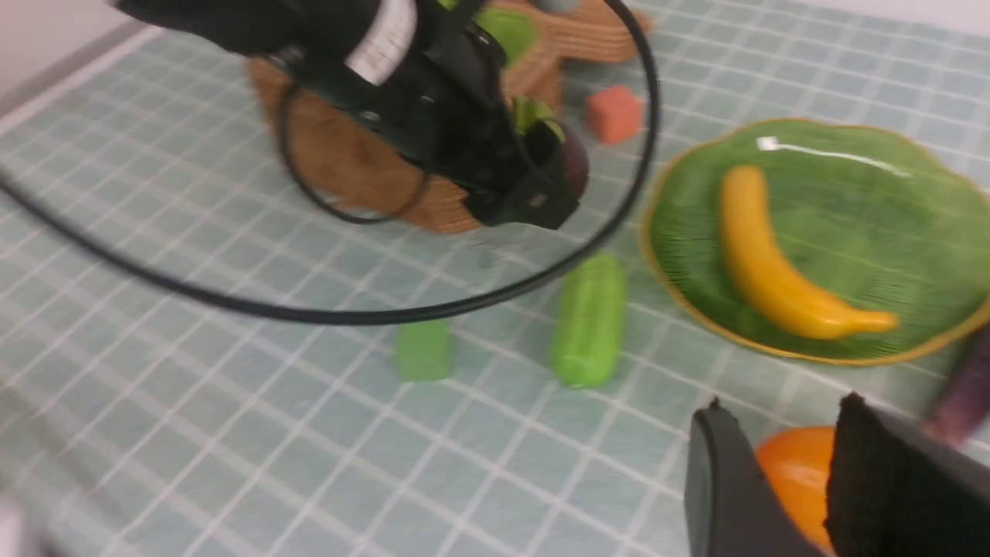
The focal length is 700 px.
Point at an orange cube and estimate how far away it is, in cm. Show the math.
Location: (616, 111)
Endpoints: (604, 89), (627, 138)
Apparent size = √((627 − 604)² + (138 − 89)²) = 54 px
Physical size ≈ 5.2 cm
Distance from the camera = focal length × physical size ÷ apparent size = 700 × 5.2 ÷ 54 = 67.4 cm
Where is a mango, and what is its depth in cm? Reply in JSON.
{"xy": [797, 471], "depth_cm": 38.9}
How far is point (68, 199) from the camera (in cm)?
71.9
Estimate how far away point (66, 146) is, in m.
0.785
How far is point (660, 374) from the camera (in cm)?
50.1
